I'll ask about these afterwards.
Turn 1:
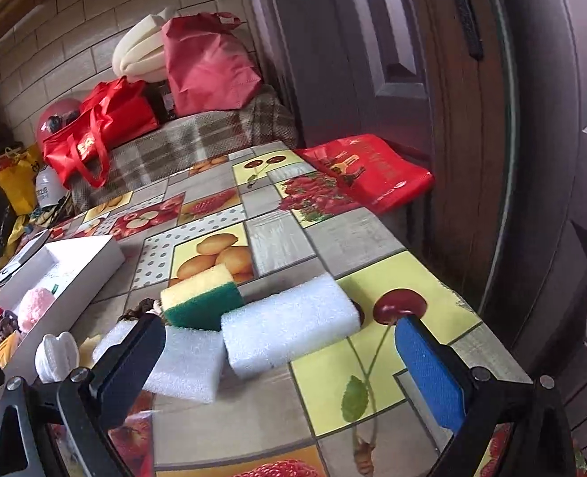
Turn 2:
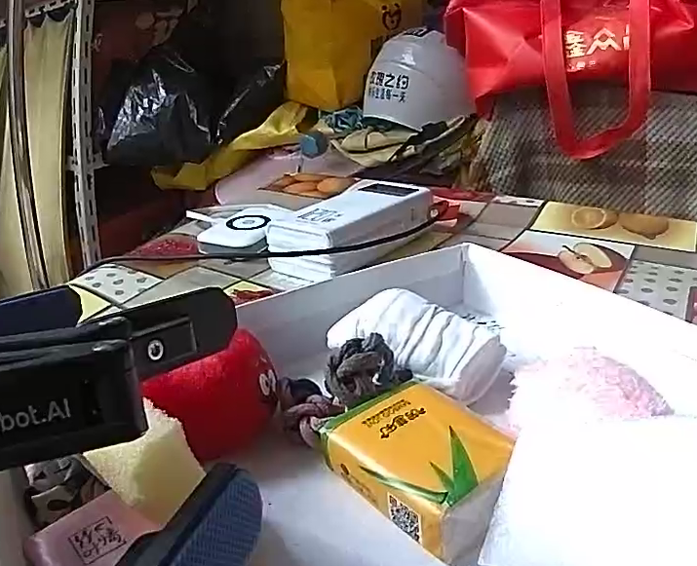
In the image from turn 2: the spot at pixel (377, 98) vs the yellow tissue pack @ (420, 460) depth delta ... 700 mm
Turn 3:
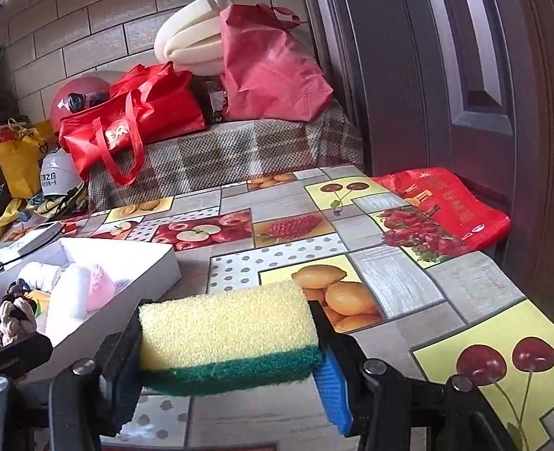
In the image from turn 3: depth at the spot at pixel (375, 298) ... 262 mm
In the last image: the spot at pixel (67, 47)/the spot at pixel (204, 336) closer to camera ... The spot at pixel (204, 336)
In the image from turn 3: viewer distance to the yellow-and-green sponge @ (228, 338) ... 95 mm
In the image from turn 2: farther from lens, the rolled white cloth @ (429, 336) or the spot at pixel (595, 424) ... The rolled white cloth @ (429, 336)
